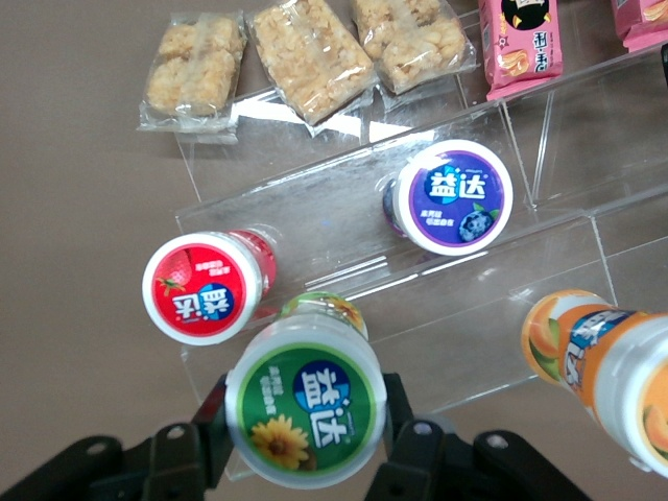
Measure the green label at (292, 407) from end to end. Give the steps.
True size ~ 4.3 cm
Opposite edges: (240, 399), (374, 420)
Size in the image = sqrt((374 - 240)**2 + (420 - 399)**2) = 136 px
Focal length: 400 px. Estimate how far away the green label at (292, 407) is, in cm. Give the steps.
Distance from the camera = focal length * true size / size in the image = 400 * 4.3 / 136 = 12.6 cm
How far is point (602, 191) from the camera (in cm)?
35.6
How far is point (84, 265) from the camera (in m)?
0.361
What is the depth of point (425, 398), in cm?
23.8
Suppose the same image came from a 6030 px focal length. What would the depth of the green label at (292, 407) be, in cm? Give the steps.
Distance from the camera = focal length * true size / size in the image = 6030 * 4.3 / 136 = 190.7 cm
